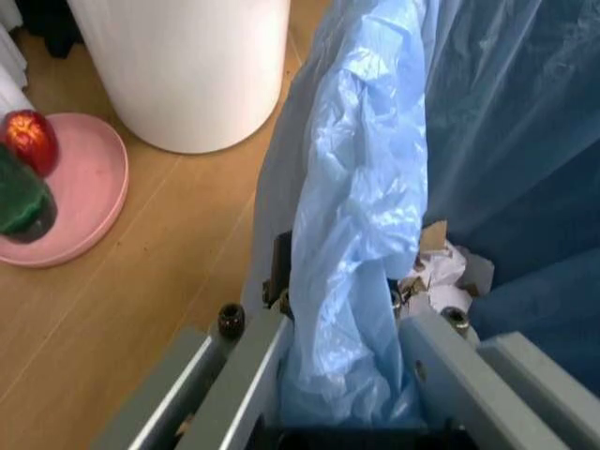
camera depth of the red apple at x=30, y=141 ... 0.44m
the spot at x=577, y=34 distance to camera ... 0.14m
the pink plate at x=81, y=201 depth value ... 0.49m
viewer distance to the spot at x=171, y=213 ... 0.51m
